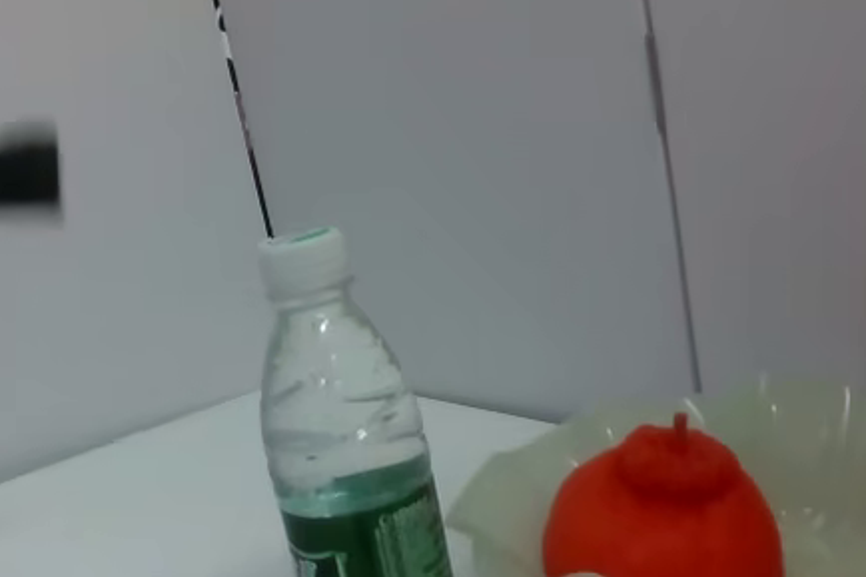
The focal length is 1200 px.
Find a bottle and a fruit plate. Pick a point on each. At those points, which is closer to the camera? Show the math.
Bottle: pixel (348, 460), depth ≈ 42.6 cm
Fruit plate: pixel (823, 448), depth ≈ 51.4 cm
Compare the depths: 42.6 < 51.4
Closer to the camera: bottle
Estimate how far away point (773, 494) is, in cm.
52.2
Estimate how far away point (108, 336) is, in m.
0.912
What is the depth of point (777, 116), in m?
0.532
